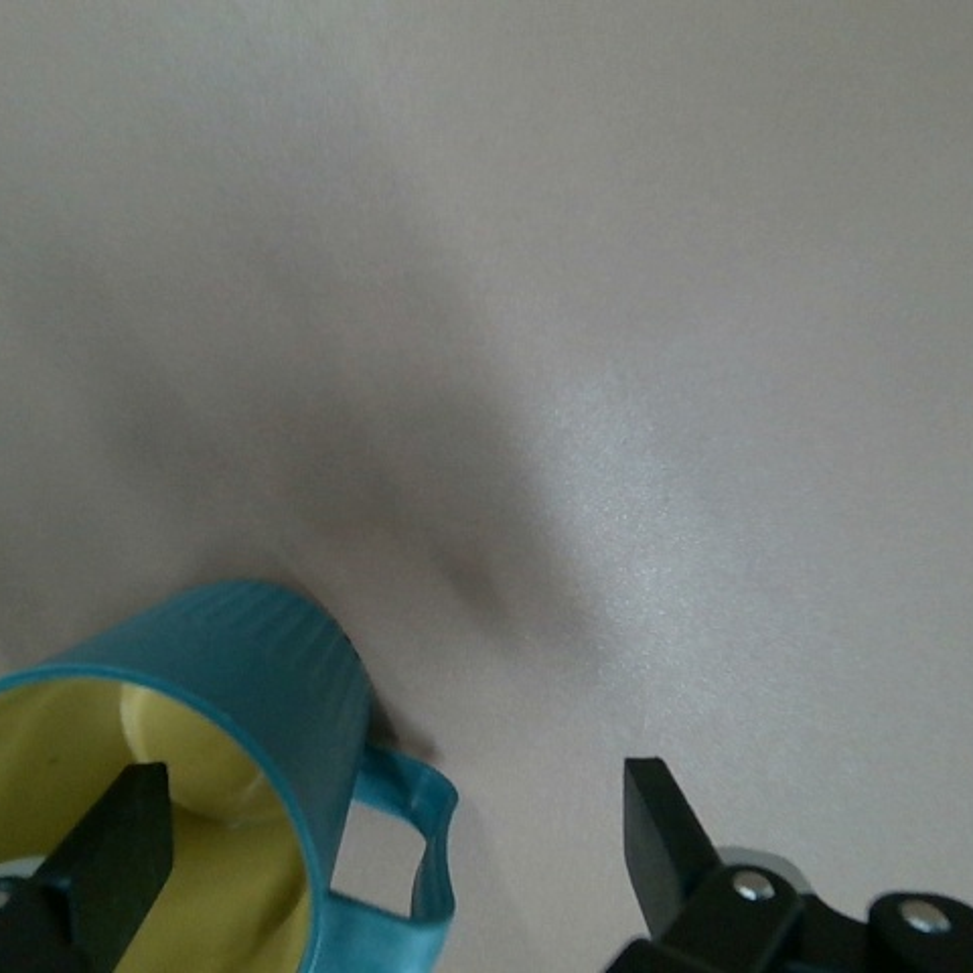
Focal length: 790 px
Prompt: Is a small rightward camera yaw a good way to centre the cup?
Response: No.

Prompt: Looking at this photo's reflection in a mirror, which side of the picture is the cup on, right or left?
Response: Right.

